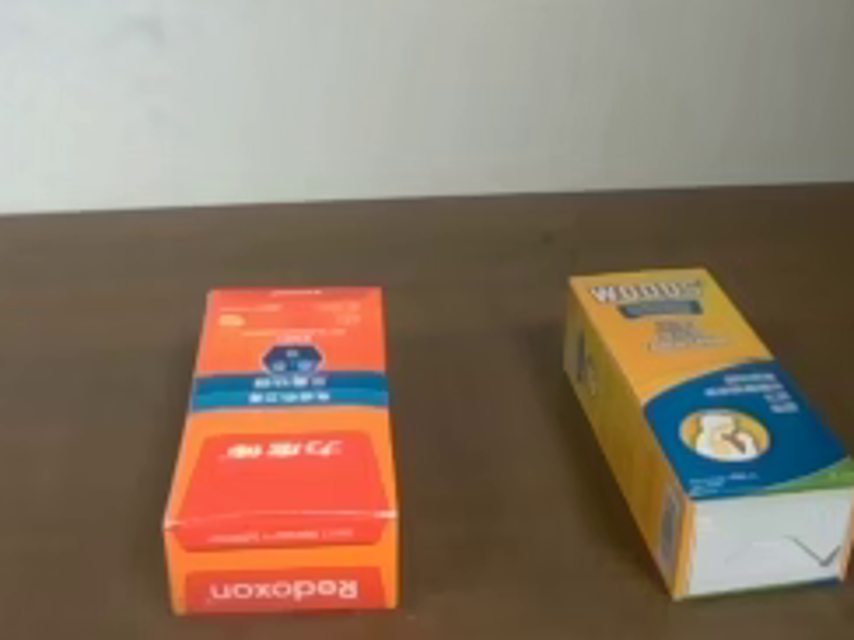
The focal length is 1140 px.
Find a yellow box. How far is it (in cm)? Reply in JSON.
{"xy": [740, 473], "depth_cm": 33.9}
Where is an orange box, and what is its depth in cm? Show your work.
Pixel: (281, 501)
Endpoints: (181, 453), (391, 447)
Size in pixels = sqrt((391 - 181)^2 + (453 - 447)^2) = 210 px
Real size ≈ 6.6 cm
Distance from the camera = focal length * real size / size in pixels = 1140 * 6.6 / 210 = 35.8 cm
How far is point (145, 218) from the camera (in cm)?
61.0
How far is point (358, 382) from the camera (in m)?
0.389
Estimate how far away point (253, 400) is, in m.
0.381
